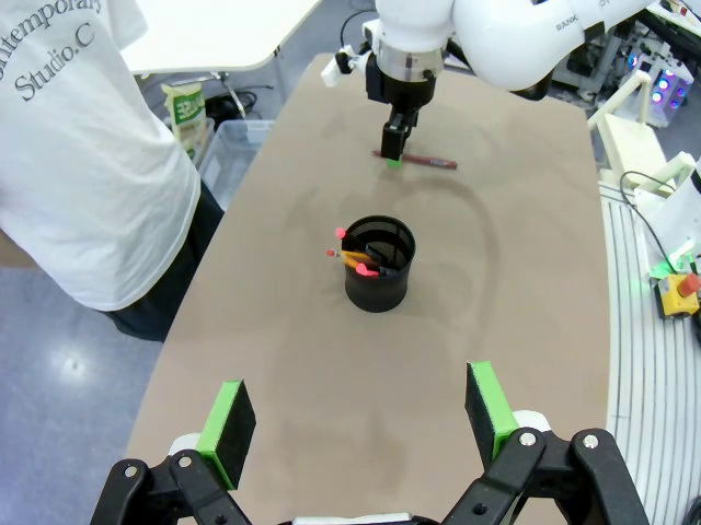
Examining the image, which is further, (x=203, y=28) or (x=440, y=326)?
(x=203, y=28)

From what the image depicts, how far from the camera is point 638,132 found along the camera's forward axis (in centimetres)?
95.2

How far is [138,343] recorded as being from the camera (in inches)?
57.45

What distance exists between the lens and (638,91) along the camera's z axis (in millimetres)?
1838

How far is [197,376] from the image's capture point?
0.470 meters

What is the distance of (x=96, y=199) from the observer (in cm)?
48.1

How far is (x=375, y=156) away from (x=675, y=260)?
659 millimetres

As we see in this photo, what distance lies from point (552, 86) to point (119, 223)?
8.037ft

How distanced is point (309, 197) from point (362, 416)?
12.99 inches

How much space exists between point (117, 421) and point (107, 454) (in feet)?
0.483

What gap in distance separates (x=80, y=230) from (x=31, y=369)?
1.531m

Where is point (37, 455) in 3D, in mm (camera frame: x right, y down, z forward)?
(-1391, 804, 1209)

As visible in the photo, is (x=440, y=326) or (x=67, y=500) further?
(x=67, y=500)

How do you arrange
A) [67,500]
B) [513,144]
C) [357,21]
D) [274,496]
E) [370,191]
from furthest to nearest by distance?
[357,21] → [67,500] → [513,144] → [370,191] → [274,496]

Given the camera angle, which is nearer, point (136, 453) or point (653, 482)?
point (136, 453)

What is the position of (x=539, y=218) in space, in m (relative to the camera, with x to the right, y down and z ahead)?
(0.291, -0.086, 0.574)

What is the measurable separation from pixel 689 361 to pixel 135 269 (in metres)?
1.062

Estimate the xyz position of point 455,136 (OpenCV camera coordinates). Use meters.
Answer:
(0.178, -0.242, 0.657)

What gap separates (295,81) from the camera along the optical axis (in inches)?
85.39

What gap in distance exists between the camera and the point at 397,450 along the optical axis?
1.404ft

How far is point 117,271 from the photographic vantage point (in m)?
0.575

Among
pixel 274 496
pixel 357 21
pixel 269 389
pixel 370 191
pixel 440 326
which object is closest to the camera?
pixel 274 496

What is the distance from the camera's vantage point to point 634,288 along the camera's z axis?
2.160 feet
